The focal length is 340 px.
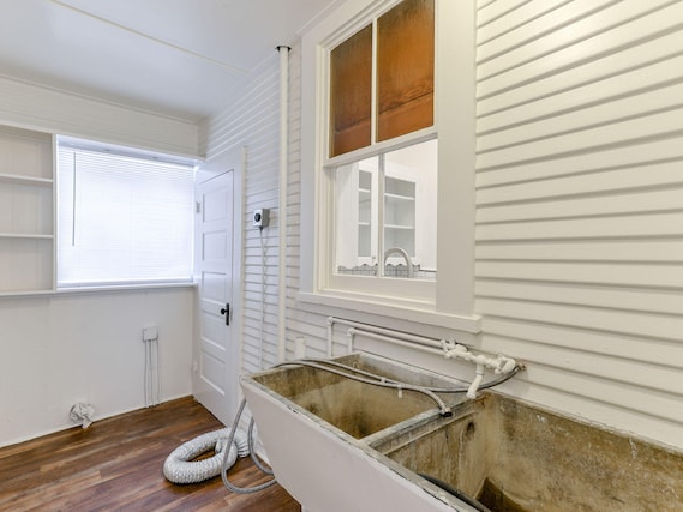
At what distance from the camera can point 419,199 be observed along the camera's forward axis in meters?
2.20

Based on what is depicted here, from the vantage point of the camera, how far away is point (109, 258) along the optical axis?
9.36 ft

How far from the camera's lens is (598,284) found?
0.93 metres

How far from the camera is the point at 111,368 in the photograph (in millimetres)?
2845

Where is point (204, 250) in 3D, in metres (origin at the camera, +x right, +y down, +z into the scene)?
(-1.25, -0.06, 3.08)

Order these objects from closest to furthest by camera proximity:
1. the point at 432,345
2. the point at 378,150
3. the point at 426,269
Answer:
the point at 432,345, the point at 378,150, the point at 426,269

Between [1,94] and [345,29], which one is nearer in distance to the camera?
[345,29]

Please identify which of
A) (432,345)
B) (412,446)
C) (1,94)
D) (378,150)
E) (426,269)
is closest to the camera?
(412,446)

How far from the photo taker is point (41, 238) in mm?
2393

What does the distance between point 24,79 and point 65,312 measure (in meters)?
1.74

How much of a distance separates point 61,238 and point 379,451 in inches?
117

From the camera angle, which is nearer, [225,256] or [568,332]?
[568,332]

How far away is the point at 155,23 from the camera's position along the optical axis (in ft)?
6.09

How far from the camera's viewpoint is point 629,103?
2.86ft

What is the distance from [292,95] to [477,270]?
161 cm

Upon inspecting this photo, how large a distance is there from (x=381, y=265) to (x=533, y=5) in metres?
1.10

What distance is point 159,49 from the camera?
6.84 ft

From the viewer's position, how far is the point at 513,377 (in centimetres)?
108

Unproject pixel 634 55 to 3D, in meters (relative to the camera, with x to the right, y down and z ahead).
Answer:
(0.75, -0.51, 0.86)

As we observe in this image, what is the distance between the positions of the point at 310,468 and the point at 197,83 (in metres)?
2.65

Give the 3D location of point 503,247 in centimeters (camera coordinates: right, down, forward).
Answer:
(53, -3, 111)

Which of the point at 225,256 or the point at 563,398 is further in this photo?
the point at 225,256

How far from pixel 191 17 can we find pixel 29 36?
3.35 feet
